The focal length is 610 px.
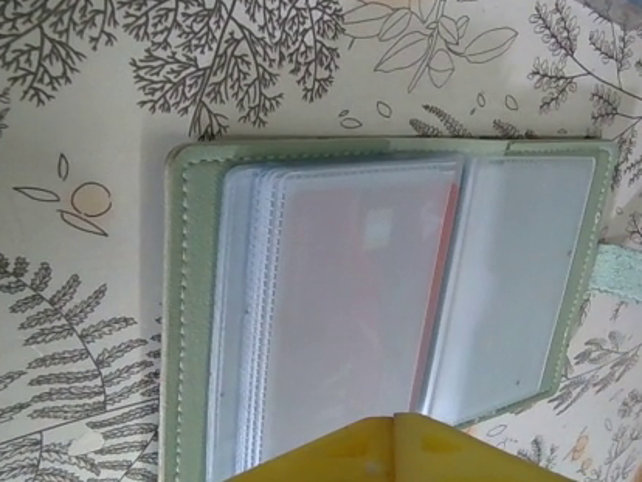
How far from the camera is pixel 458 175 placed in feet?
0.522

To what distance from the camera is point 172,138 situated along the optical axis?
0.421 feet

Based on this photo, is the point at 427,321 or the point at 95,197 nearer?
the point at 95,197

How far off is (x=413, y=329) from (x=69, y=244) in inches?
3.62

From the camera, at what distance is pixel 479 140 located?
170mm

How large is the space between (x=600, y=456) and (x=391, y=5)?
0.875 ft

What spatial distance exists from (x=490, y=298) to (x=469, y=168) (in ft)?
0.163

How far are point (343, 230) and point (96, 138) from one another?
56 mm

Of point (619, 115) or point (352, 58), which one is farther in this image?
point (619, 115)

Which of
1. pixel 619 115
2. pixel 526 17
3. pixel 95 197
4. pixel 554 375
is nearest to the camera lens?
pixel 95 197

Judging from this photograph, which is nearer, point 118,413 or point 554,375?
point 118,413

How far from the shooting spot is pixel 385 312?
0.530 ft

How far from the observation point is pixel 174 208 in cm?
12.7

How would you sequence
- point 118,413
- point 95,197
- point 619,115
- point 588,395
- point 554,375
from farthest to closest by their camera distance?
1. point 588,395
2. point 554,375
3. point 619,115
4. point 118,413
5. point 95,197

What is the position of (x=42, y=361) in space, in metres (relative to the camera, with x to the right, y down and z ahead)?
(-0.057, 0.025, 0.131)

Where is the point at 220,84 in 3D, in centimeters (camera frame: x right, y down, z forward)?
(-2.1, -3.3, 12.9)

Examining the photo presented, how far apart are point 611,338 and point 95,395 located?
0.221 m

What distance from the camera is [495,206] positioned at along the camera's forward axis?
0.178 m

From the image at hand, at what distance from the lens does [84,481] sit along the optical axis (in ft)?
0.483

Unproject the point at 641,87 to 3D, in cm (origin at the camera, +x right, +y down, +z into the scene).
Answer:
(11.8, -5.6, 20.9)

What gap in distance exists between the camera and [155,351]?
0.474 ft

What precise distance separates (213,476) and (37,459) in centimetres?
4.0

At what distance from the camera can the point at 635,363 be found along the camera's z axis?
28.7cm
